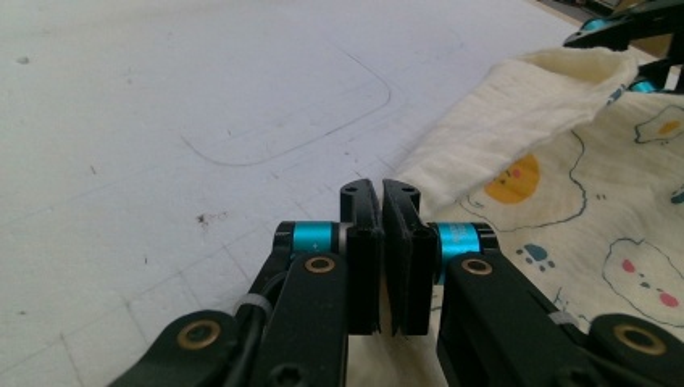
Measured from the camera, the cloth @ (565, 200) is 19.8 cm away.
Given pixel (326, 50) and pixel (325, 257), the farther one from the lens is pixel (326, 50).
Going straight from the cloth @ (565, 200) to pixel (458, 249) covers 15.4 cm.
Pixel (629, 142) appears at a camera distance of 19.9 cm.
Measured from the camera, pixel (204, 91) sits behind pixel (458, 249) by 13.2 cm.
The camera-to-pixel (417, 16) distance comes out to 34.9 cm.
